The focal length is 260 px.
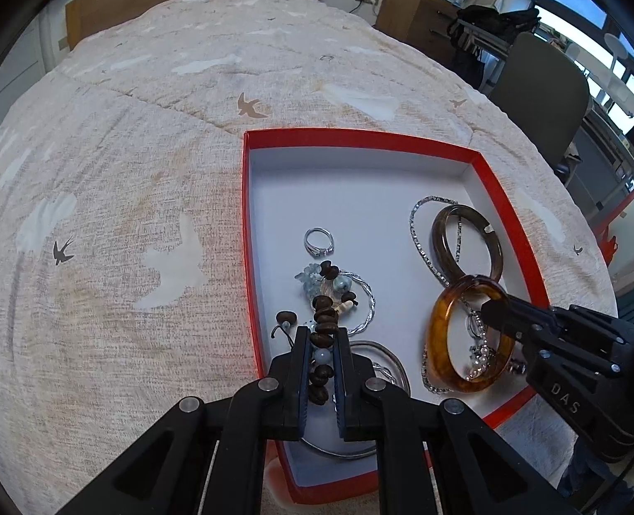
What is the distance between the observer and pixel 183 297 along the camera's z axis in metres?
0.125

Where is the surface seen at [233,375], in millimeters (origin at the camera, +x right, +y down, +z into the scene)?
(-42, 57, 111)

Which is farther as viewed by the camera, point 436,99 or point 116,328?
point 436,99

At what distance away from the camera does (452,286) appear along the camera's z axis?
0.143 m

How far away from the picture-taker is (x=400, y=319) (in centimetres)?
14.6

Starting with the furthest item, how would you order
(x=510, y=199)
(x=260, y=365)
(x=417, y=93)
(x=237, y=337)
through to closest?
(x=417, y=93) → (x=510, y=199) → (x=237, y=337) → (x=260, y=365)

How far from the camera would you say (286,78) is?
0.923 feet

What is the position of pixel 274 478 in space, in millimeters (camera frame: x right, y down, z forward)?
(-21, 105, 87)

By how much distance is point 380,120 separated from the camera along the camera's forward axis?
0.239 meters

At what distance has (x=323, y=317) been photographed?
113 millimetres

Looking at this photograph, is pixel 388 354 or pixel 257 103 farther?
pixel 257 103

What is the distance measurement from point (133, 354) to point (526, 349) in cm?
22.0

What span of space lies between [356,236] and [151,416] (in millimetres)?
165

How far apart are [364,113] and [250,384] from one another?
0.872ft

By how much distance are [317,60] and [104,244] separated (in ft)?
1.392

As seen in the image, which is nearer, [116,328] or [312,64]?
[116,328]

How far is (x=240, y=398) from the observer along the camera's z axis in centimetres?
6.4

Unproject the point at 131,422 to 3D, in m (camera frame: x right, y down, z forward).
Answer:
(-0.098, 0.085, 0.086)

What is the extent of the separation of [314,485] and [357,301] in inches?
4.39

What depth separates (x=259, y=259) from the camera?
0.148 metres

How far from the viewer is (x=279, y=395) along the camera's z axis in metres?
0.071

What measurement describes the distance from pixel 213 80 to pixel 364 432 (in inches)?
14.95

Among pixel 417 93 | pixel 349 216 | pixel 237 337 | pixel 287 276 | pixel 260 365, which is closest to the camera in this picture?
pixel 260 365
